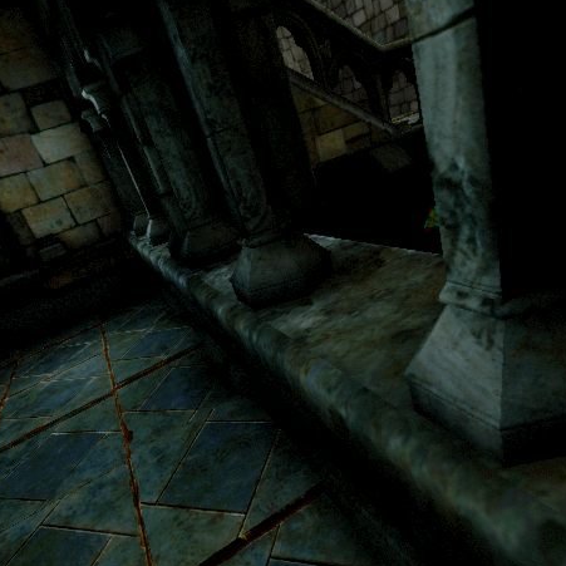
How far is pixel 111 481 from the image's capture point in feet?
7.00

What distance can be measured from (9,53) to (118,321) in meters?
3.09

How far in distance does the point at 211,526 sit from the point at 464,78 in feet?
5.87

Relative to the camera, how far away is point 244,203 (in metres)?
1.41

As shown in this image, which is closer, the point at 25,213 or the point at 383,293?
the point at 383,293

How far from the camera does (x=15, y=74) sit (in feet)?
14.5

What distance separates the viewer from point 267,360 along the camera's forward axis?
127 cm

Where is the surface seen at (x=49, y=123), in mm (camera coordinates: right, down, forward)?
(-2673, -1810, 4646)

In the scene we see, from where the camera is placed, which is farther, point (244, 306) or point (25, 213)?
point (25, 213)

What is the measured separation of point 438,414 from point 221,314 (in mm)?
1072

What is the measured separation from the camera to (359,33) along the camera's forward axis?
620cm

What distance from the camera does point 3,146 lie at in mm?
4484

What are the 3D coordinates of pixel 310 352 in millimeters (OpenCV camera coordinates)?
(75, 191, 1087)

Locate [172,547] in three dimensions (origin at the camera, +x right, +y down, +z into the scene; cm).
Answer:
(-46, 111, 159)

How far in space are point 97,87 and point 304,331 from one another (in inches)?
109

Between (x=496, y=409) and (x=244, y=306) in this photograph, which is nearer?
(x=496, y=409)

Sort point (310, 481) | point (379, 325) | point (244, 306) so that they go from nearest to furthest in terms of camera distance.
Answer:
point (379, 325), point (244, 306), point (310, 481)

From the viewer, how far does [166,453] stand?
2.16m

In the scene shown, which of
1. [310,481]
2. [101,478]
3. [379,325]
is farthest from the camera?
[101,478]

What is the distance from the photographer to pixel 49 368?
13.0 ft

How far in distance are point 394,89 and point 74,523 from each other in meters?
10.9

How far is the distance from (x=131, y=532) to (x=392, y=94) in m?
11.0

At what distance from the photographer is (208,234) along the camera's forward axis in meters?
2.25
